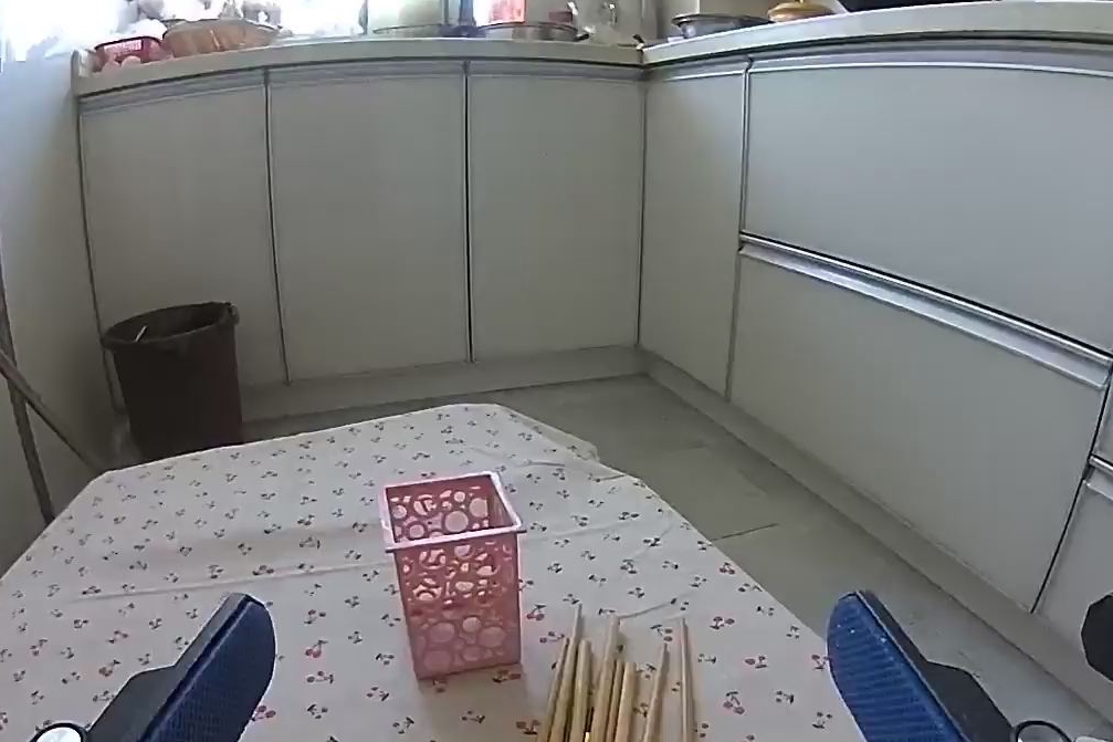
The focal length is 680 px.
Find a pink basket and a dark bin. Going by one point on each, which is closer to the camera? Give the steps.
Pink basket: at (454, 615), depth ≈ 37.9 cm
Dark bin: at (171, 355), depth ≈ 99.1 cm
Compare the depths: 37.9 < 99.1
Closer: pink basket
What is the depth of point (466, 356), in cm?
149.0
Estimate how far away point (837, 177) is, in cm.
90.5
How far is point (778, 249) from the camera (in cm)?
106.9
